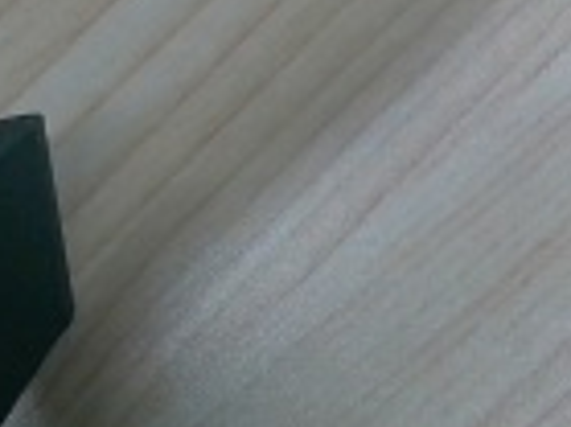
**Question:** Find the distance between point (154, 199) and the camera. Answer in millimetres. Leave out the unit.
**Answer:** 110

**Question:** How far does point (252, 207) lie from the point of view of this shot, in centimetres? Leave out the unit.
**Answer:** 10.8

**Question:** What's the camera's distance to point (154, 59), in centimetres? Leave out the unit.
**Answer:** 11.7

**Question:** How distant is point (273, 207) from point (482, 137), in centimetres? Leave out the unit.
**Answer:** 2.7

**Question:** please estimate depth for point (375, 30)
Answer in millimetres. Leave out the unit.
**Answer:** 114

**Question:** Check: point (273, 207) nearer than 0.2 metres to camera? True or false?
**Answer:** True

